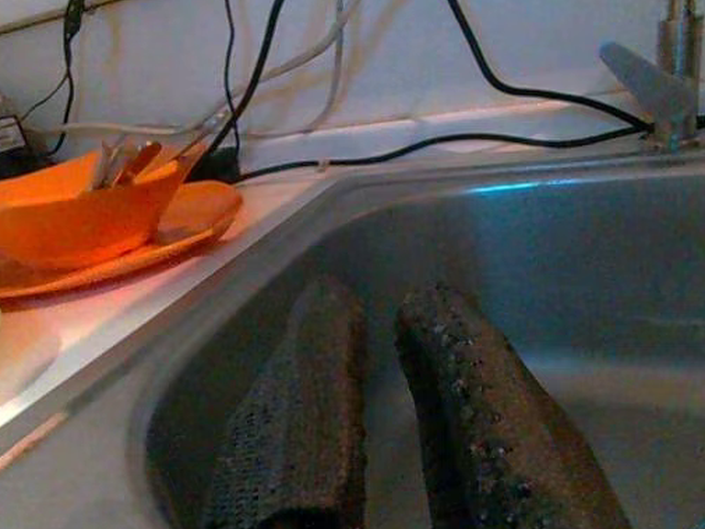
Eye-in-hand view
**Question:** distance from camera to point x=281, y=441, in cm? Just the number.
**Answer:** 6.1

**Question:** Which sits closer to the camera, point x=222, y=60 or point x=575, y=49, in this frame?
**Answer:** point x=575, y=49

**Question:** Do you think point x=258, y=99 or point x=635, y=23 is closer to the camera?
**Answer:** point x=635, y=23

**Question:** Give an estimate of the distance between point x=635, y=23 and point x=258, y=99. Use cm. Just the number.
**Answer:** 33.2

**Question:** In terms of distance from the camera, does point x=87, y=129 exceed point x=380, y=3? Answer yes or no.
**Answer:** yes

